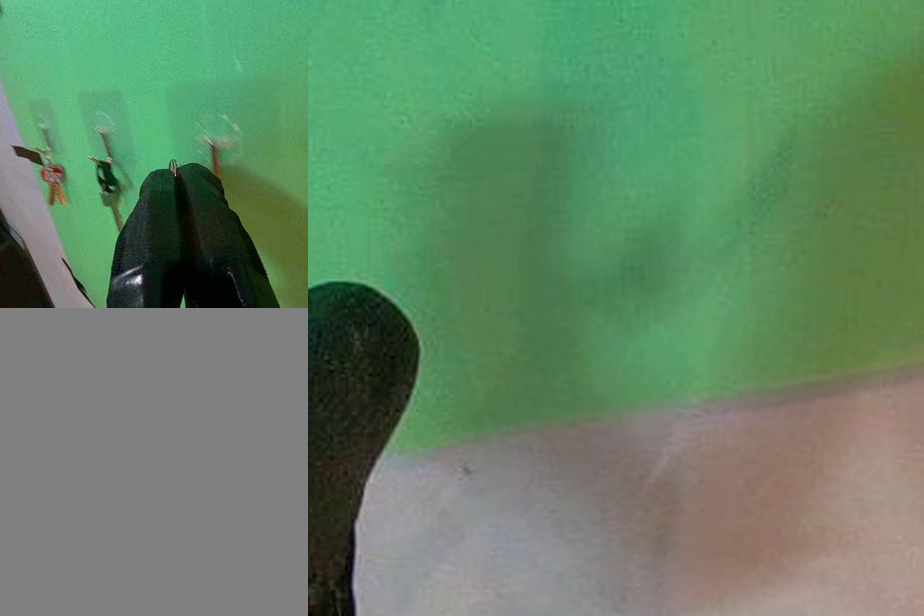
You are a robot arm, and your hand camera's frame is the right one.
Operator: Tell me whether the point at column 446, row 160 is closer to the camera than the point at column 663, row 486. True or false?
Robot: true
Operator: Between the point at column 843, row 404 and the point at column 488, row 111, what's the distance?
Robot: 226mm
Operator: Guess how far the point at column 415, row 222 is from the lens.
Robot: 341mm
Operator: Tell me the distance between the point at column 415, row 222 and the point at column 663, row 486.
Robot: 193mm
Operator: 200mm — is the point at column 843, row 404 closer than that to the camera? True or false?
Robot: false
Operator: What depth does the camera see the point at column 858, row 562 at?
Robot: 517mm
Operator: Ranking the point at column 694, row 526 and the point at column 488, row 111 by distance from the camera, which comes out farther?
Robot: the point at column 694, row 526
